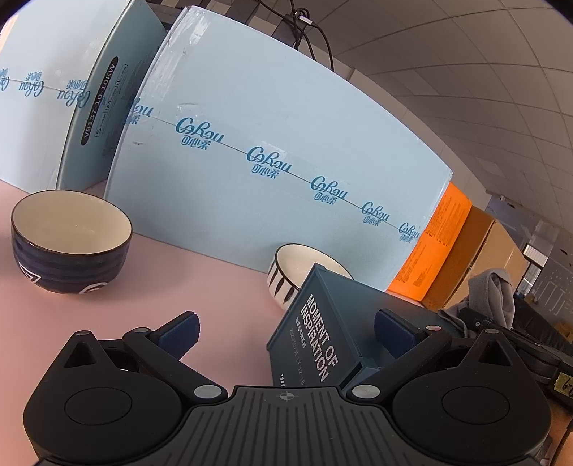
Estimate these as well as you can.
Question: Find the dark blue box and give the pixel.
Answer: (323, 323)

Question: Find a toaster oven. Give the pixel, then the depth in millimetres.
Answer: not found

Question: What's the z-distance of the pink counter at (201, 287) from the camera?
Answer: ~279 mm

Question: What's the camera's distance to the spot at (111, 261)?
Answer: ~173 mm

